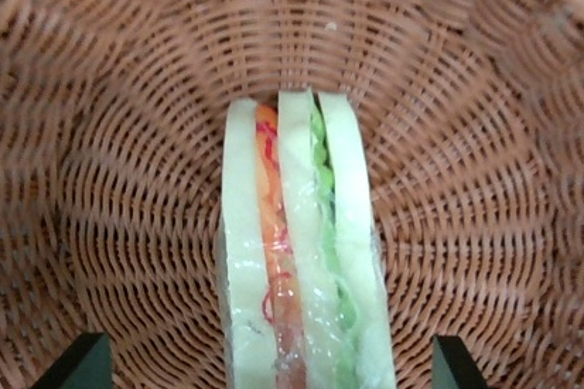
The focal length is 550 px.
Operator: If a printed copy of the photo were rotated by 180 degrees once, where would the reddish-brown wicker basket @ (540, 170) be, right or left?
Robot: left
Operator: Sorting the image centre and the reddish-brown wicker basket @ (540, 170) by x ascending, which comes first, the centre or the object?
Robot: the centre
